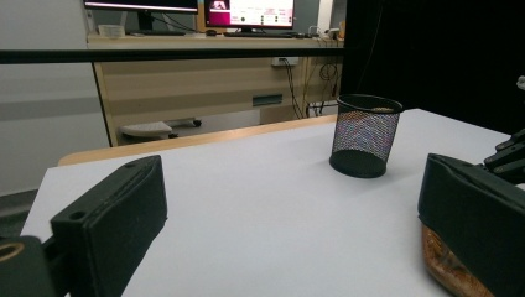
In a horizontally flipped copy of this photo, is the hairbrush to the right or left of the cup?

left

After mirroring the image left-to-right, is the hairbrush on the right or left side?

left

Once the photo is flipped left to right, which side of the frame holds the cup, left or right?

left

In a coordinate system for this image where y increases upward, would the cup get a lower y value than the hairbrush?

no

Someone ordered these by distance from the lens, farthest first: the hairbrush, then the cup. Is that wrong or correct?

wrong

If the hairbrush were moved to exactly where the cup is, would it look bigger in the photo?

no

